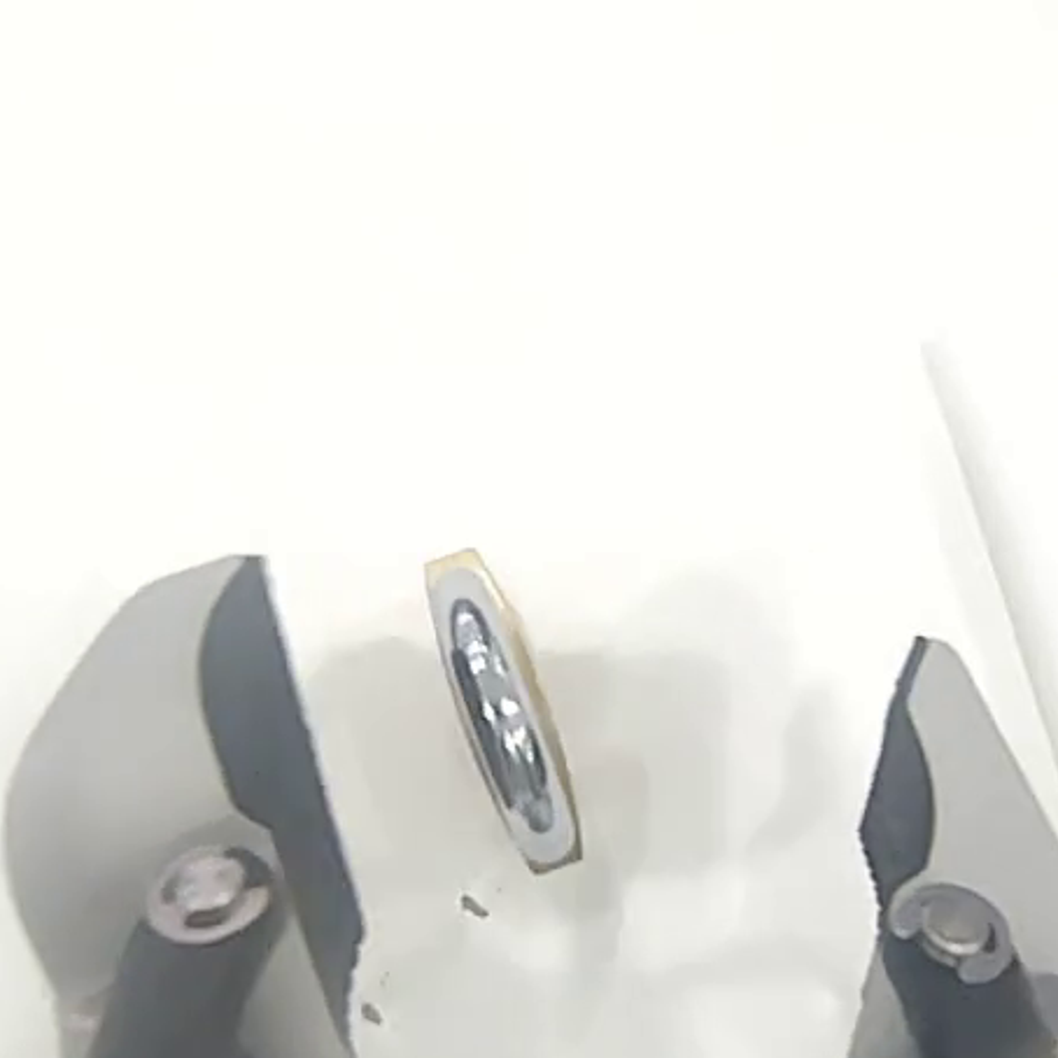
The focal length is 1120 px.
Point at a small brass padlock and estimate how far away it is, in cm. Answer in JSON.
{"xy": [504, 707], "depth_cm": 12.2}
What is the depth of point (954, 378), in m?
0.190
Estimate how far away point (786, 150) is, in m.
0.189
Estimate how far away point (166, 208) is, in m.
0.180
